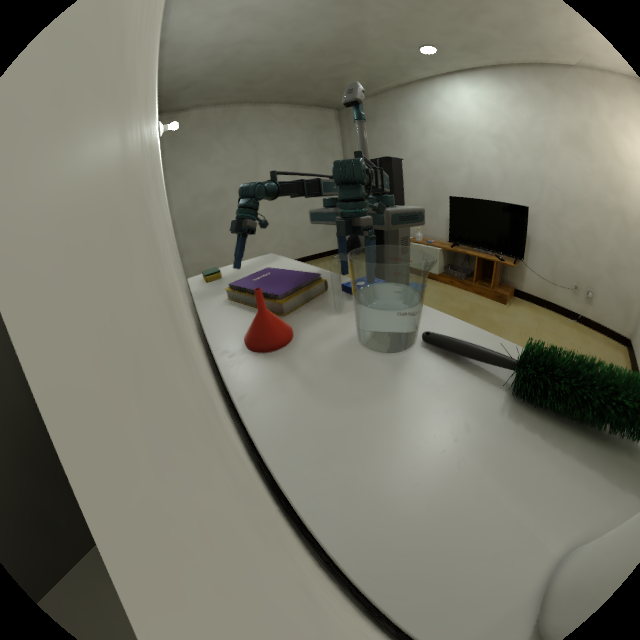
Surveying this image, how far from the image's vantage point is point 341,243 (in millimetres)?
560

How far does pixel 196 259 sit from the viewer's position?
2997mm

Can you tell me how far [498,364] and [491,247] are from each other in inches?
100.60

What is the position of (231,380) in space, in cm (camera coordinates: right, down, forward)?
(-13.4, 9.2, 34.2)

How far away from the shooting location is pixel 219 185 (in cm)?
277.7

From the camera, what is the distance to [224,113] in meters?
2.329

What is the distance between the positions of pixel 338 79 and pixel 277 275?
330.1 cm

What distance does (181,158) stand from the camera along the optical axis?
7.626 feet

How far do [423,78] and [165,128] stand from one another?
122.47 inches

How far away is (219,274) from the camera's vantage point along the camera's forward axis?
2.733 ft

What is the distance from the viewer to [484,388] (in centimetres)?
26.4

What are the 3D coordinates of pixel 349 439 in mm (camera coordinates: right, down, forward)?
(32, 129, 238)

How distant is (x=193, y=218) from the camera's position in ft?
9.061

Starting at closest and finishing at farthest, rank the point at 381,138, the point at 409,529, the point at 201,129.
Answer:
the point at 409,529 < the point at 201,129 < the point at 381,138

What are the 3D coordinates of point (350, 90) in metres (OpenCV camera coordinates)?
(0.151, -1.135, 0.807)

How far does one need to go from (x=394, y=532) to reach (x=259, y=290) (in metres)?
0.374

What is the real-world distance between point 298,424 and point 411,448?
0.130 meters

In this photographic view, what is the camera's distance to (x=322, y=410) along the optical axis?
0.916 ft

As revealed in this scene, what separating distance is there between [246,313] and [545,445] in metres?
0.596

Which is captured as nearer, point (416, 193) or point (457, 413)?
point (457, 413)

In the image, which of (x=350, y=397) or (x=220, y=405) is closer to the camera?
(x=220, y=405)

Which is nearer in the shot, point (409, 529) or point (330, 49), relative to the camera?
point (409, 529)

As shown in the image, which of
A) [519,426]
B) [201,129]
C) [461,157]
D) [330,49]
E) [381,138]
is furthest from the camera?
[381,138]
